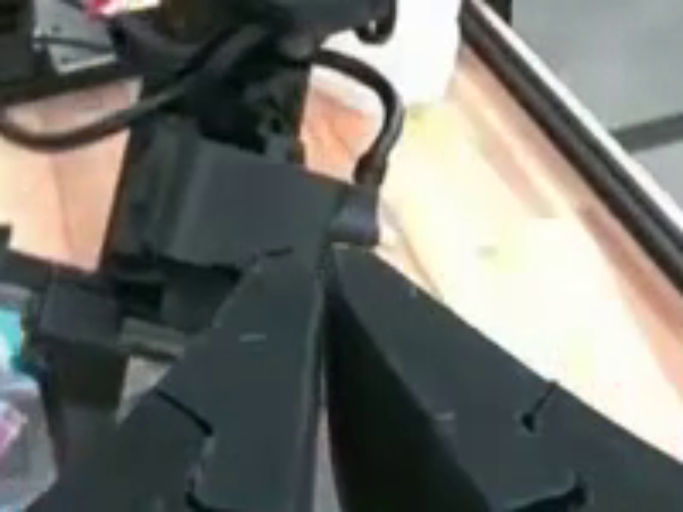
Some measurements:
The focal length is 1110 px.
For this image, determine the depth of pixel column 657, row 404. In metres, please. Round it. 0.65 metres
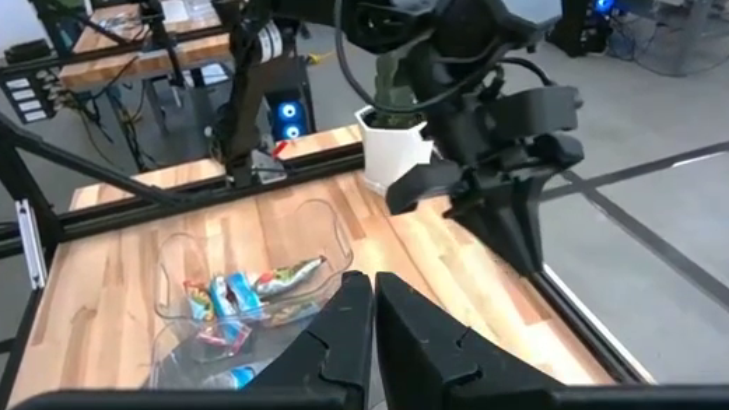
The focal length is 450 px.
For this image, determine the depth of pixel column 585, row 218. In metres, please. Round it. 2.03 metres
